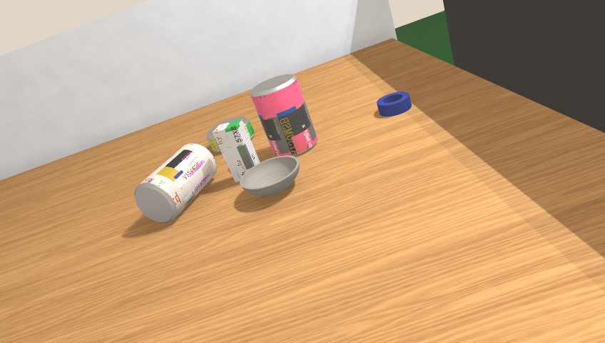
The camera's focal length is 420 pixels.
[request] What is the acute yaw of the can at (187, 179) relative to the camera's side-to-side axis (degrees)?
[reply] 70 degrees
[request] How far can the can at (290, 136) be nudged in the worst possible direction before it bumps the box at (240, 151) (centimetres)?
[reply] 3.2 centimeters
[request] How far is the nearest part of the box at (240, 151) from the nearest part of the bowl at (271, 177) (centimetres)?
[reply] 1.7 centimeters
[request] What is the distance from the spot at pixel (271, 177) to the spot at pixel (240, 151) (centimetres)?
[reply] 5.9 centimeters
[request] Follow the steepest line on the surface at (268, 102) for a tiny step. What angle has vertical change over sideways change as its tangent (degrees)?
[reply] 90 degrees
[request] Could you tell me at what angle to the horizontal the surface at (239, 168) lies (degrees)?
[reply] 90 degrees
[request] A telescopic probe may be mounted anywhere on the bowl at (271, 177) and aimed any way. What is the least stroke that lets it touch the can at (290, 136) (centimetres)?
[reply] 4.3 centimeters
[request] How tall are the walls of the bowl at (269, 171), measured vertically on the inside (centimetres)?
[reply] 2.5 centimeters
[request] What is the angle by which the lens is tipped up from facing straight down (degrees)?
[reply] 65 degrees
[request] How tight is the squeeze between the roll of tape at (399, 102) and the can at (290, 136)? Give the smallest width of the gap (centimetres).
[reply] 10.7 centimeters
